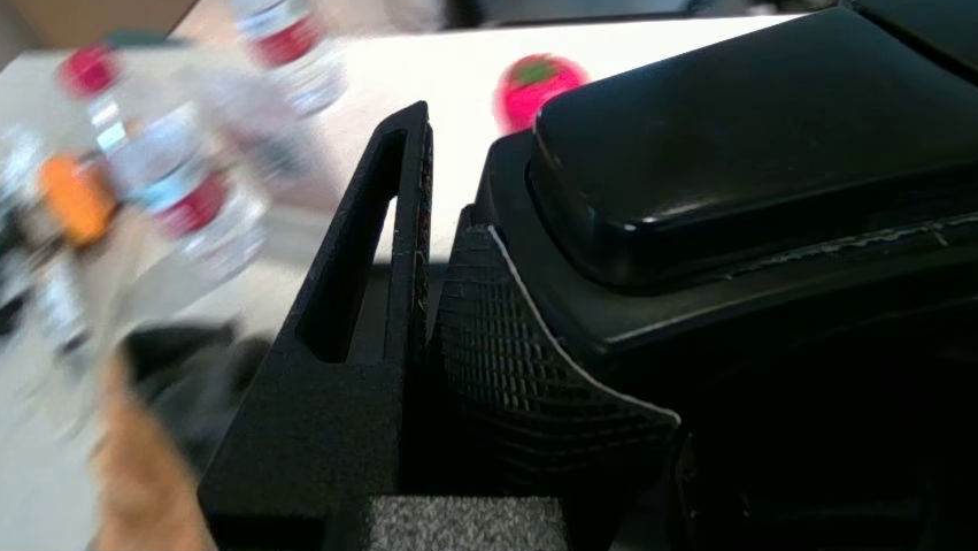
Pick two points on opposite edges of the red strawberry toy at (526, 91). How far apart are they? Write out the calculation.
Physical size ≈ 6.9 cm
Edges: (496, 116), (565, 60)
Size in pixels = sqrt((565 - 496)^2 + (116 - 60)^2) = 89 px
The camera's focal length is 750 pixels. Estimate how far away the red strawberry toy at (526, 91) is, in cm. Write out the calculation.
Distance from the camera = focal length * physical size / size in pixels = 750 * 6.9 / 89 = 58.1 cm
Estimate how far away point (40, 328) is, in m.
0.626
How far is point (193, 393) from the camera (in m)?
0.494
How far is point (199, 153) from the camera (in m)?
0.556
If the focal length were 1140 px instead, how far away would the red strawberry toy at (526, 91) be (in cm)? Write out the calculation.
Distance from the camera = focal length * physical size / size in pixels = 1140 * 6.9 / 89 = 88.4 cm
